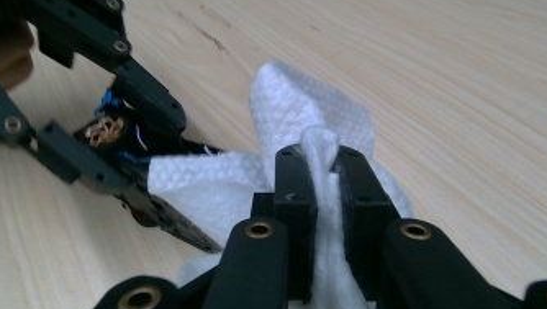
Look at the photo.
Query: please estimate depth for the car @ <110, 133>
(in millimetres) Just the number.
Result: 156
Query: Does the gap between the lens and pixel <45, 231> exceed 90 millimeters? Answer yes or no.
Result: yes
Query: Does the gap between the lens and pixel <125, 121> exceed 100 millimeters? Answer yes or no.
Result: yes
